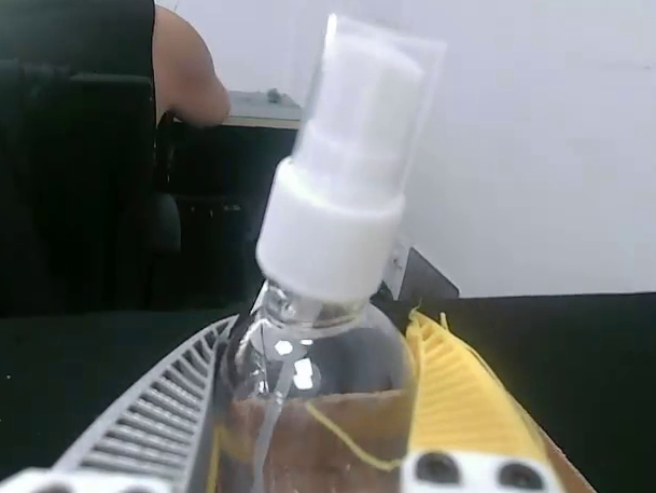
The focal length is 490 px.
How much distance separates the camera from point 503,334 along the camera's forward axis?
18.03 inches

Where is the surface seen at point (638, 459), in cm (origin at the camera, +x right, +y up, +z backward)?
(20.6, -14.1, -33.3)

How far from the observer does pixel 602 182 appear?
84.0 cm

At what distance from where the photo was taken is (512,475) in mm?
77

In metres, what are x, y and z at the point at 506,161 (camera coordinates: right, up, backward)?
(0.385, 0.183, -1.067)

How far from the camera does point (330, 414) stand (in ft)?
0.31

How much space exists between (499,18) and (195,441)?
1202 mm

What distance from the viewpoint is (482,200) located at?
115.3 cm

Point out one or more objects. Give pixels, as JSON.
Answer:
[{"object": "clear bottle", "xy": [322, 420]}]

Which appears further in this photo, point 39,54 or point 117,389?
point 39,54

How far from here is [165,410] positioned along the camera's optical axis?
0.296 feet

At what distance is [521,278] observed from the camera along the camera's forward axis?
102.3cm

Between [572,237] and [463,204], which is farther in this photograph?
[463,204]

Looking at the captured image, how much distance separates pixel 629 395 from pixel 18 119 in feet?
2.08

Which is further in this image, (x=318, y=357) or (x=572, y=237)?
(x=572, y=237)

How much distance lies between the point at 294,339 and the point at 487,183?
111.1 cm

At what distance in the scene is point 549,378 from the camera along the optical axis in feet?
1.33

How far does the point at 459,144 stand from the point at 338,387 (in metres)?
1.21
